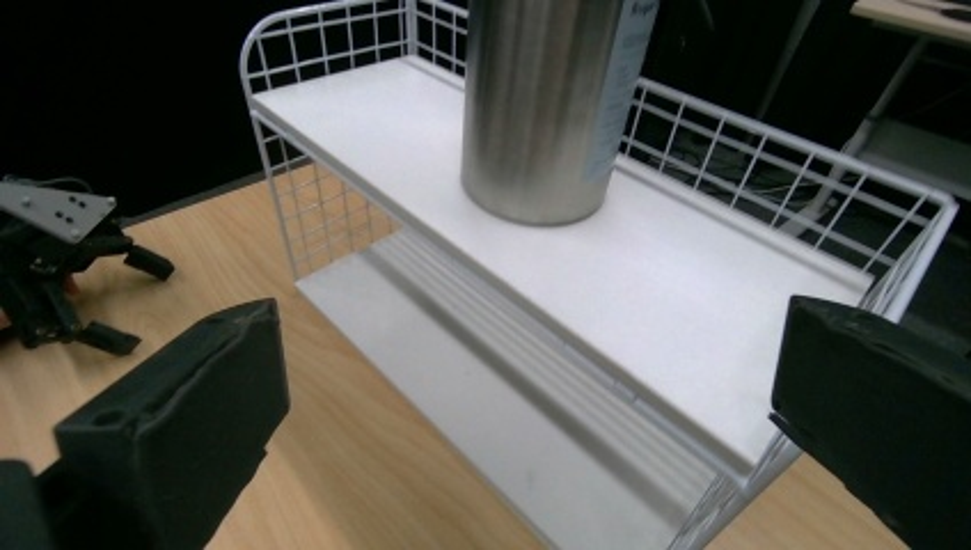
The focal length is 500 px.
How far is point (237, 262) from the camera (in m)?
0.53
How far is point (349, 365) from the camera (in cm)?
44.1
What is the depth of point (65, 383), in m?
0.41
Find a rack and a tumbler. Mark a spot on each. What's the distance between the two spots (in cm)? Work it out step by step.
Rack: pixel (731, 310), depth ~ 23.7 cm
Tumbler: pixel (553, 97), depth ~ 22.4 cm
Gap in the image plane ~ 13.0 cm
Depth gap = 23.7 - 22.4 = 1.3 cm
Straight-line distance = sqrt(gap in the image plane**2 + depth gap**2) = sqrt(13.0**2 + 1.3**2) = 13.1 cm
